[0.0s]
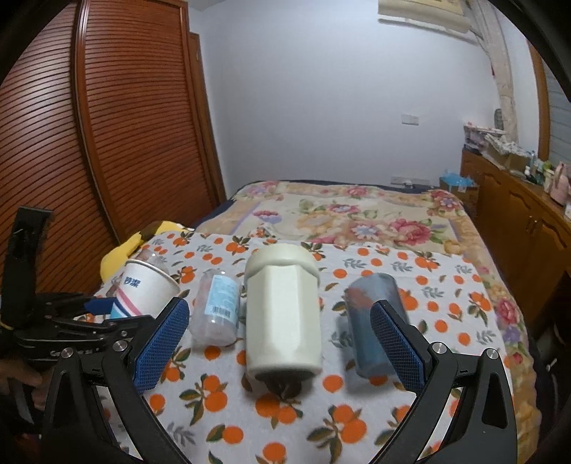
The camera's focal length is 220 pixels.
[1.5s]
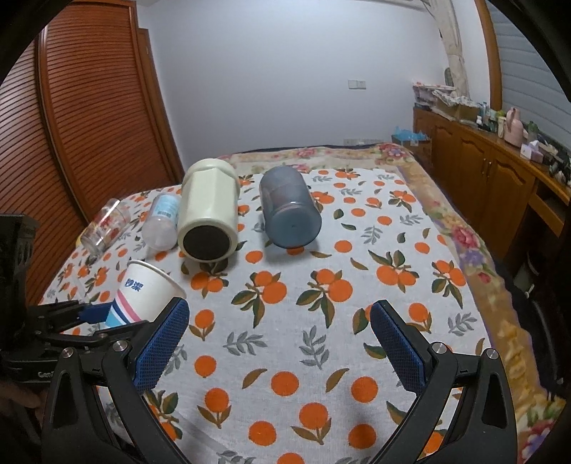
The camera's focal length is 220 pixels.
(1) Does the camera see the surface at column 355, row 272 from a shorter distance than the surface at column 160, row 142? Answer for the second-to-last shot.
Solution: yes
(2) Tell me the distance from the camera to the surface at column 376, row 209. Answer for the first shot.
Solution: around 103.3 cm
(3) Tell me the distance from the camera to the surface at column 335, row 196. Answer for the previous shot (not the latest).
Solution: around 120.0 cm
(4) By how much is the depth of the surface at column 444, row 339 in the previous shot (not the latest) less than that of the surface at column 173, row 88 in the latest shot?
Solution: 151.4 cm
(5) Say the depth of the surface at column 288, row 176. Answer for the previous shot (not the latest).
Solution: around 218.2 cm
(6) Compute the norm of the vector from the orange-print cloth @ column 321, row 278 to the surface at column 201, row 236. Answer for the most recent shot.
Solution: around 13.4 cm
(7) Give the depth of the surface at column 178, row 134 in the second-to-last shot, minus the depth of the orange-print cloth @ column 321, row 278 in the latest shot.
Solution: 77.2 cm
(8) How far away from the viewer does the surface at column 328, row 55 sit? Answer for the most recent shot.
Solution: around 145.5 cm
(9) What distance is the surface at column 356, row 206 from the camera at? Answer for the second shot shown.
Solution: around 30.8 cm
